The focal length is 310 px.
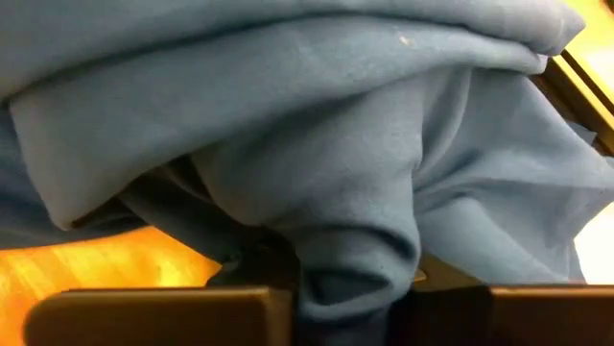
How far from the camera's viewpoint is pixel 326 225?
7.1cm

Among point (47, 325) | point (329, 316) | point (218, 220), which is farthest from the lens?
point (218, 220)

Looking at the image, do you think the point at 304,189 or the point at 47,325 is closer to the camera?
the point at 47,325

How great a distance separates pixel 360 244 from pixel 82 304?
0.05 metres

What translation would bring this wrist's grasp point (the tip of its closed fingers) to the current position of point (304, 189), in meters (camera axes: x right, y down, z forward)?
(-0.011, -0.015, -0.037)

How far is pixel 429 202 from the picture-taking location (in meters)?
0.10

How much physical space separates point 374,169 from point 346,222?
14mm

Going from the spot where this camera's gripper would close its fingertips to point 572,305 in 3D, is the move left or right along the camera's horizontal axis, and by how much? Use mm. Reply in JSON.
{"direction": "right", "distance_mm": 19}

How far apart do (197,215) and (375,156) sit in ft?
0.18

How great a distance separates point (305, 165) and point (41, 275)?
3.67 inches

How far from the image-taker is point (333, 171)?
71 mm

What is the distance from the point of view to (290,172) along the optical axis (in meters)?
0.07

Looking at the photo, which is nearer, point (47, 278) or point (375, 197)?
point (375, 197)

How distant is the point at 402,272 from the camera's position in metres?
0.06

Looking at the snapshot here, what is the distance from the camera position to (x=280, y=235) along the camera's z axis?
77mm

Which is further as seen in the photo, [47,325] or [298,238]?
[298,238]

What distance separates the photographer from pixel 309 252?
0.234 ft

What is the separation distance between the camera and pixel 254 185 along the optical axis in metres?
0.07

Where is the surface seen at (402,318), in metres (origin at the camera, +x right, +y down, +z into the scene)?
(0.020, 0.030, 0.063)

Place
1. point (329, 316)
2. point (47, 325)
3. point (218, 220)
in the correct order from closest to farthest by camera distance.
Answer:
point (47, 325) → point (329, 316) → point (218, 220)

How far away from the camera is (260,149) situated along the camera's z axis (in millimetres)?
75

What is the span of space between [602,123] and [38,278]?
264 mm

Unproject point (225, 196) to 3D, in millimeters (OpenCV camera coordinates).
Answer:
(-20, 6, 78)

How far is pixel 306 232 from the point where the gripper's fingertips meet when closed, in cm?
3.8

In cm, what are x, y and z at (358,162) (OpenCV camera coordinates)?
(1.2, -0.2, 7.1)
